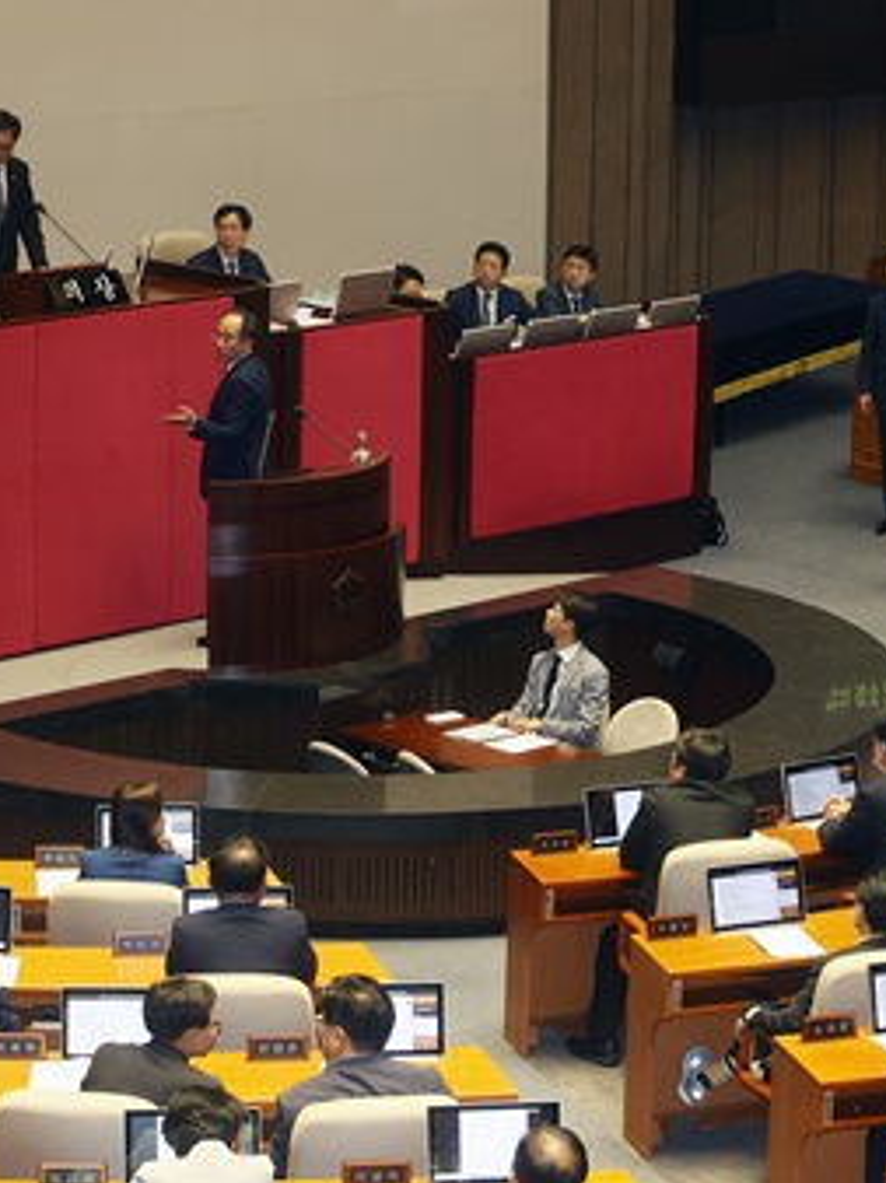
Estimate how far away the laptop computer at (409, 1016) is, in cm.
868.8
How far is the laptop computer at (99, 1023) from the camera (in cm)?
862.5
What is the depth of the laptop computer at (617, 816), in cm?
1075.8
